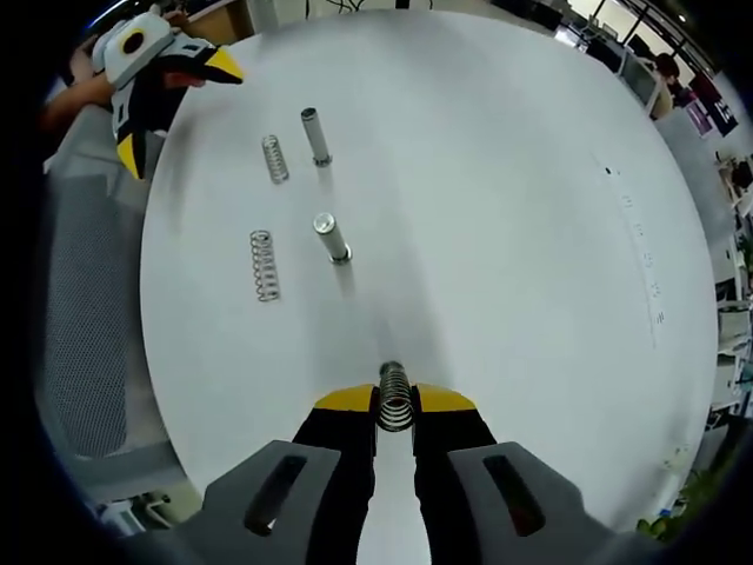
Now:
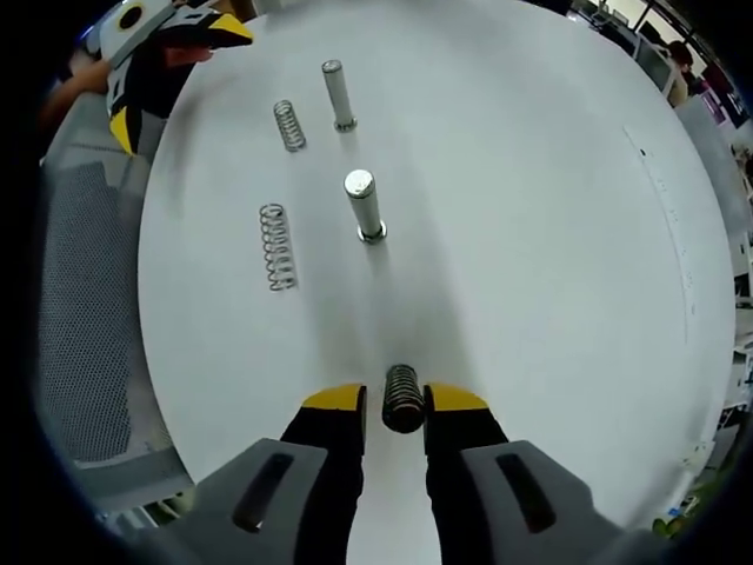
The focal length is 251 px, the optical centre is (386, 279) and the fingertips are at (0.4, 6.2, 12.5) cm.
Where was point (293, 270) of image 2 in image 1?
[277, 285]
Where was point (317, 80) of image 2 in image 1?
[298, 122]
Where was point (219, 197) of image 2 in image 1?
[214, 219]
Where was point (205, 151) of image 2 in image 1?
[200, 175]
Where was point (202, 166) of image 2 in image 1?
[199, 189]
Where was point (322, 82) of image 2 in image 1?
[302, 126]
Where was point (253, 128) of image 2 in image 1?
[243, 157]
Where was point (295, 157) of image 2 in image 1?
[280, 187]
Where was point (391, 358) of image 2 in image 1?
[375, 359]
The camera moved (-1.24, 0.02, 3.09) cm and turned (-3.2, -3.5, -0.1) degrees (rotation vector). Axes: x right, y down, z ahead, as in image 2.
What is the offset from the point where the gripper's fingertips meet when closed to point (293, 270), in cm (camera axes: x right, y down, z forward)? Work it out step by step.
Same point in image 1: (277, 285)
Lens distortion: small
Without the rotation = (277, 285) rotated by (3.2, 3.5, 0.1) degrees = (295, 271)
Parallax in x = 295 − 293 = 2 px, too small to triangulate
Estimated depth ≈ 14.2 cm
Right of the camera ≈ -5.6 cm
Down from the camera ≈ -0.5 cm
Offset = (right, down, depth) − fingertips = (-5.6, -0.5, 14.2) − (0.4, 6.2, 12.5) = (-6.0, -6.7, 1.7) cm
Is that point where the fingertips would close? no
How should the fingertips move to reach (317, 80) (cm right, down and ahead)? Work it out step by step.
Same point in image 1: (298, 122)
Lens distortion: too large to triangulate
Estimated depth ≈ 16.9 cm
Right of the camera ≈ -6.3 cm
Down from the camera ≈ -18.2 cm
Offset = (right, down, depth) − fingertips = (-6.3, -18.2, 16.9) − (0.4, 6.2, 12.5) = (-6.7, -24.4, 4.4) cm
Is that point where the fingertips would close? no
